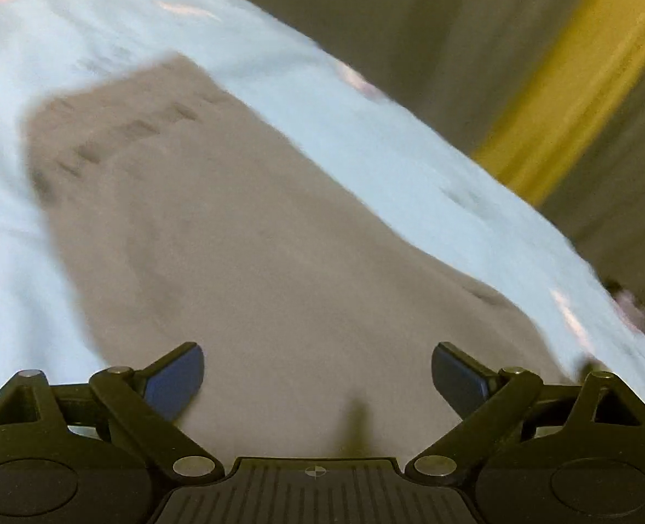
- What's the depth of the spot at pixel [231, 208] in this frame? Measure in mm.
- 260 millimetres
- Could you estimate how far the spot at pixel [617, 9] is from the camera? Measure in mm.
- 702 millimetres
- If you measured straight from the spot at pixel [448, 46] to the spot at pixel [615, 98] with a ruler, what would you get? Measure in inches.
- 19.9 inches
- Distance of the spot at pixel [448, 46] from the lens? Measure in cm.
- 101.2 centimetres
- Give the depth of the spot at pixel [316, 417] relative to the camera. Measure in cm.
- 20.7 centimetres
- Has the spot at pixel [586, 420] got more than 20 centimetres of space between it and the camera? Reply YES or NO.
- NO
